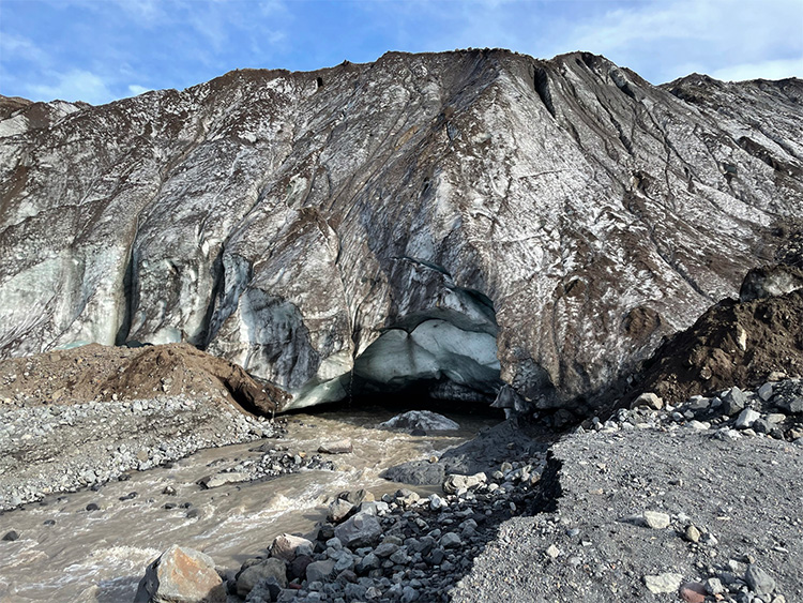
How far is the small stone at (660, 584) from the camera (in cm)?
450.0
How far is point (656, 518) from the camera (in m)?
5.371
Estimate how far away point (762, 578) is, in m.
4.297
